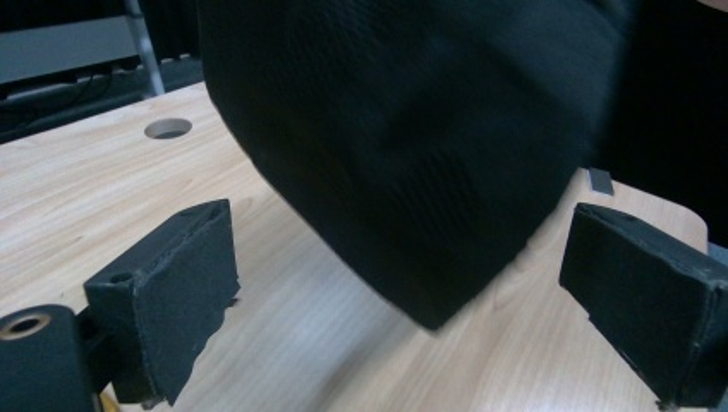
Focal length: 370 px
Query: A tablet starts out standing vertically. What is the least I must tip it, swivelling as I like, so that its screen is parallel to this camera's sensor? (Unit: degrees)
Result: 40°
